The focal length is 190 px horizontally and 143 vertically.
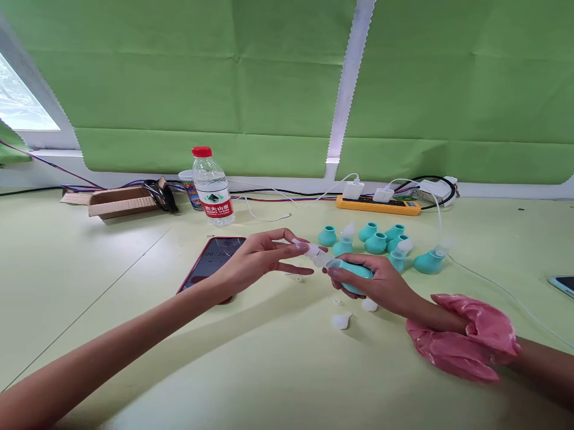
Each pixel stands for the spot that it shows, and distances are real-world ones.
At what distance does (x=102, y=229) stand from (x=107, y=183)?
11.41 inches

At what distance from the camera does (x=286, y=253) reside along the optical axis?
19.1cm

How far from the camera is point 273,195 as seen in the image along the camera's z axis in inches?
23.18

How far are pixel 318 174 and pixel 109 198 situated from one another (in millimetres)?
566

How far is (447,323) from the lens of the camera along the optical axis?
6.93 inches

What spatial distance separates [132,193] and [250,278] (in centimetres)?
56.3

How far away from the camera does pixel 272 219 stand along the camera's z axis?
48.8 centimetres

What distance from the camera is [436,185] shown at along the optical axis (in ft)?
1.78

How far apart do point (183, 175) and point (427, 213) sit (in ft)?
2.14

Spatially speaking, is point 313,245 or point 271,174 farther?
point 271,174

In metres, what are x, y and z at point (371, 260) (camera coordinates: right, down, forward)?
(0.091, 0.065, 0.204)

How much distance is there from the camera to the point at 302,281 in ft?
1.02

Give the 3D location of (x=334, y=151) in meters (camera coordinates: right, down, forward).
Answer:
(0.134, -0.238, 0.534)

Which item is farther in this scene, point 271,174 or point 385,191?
point 271,174

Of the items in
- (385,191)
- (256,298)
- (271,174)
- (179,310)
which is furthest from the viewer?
(271,174)

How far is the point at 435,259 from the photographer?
1.028ft

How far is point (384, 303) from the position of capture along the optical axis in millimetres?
174

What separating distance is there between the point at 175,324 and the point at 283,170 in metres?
0.51

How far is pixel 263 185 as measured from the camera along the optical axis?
58.7 centimetres

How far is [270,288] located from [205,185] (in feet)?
0.92

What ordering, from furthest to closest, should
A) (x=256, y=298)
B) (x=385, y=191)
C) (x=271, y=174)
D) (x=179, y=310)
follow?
(x=271, y=174), (x=385, y=191), (x=256, y=298), (x=179, y=310)

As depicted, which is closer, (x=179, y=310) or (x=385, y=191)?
(x=179, y=310)

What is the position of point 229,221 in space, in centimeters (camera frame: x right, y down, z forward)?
(-14.4, 2.2, 47.9)
